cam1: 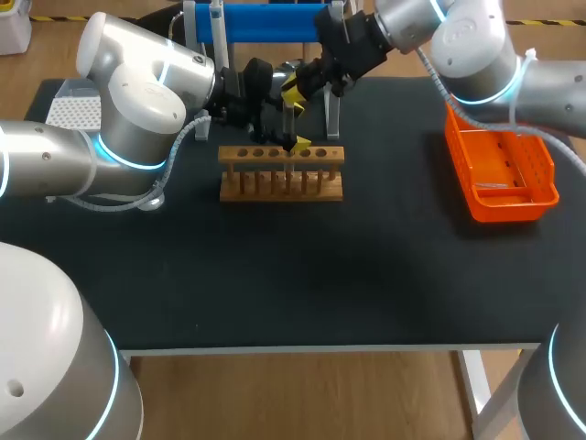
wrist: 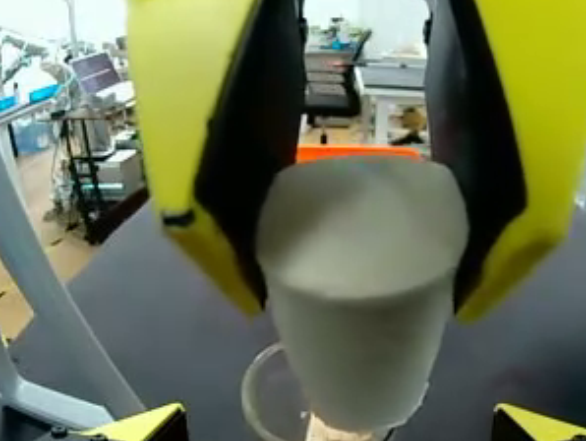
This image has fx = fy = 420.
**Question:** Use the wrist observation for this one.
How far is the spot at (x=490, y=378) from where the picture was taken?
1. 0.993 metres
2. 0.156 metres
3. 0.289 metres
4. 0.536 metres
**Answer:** 3.

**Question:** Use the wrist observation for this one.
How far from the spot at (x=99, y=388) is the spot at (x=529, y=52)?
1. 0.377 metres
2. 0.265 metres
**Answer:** 2.

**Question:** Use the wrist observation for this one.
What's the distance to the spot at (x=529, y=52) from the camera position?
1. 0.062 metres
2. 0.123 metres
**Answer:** 1.

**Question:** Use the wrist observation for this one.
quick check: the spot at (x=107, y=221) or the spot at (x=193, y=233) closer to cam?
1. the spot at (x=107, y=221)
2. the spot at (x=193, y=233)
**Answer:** 2.

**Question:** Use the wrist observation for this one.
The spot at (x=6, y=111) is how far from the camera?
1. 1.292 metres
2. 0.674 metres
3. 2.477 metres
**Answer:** 3.

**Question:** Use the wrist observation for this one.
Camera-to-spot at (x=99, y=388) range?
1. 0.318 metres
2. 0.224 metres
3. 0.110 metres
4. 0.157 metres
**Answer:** 2.

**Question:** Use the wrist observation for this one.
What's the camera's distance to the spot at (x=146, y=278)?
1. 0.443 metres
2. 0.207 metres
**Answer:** 1.

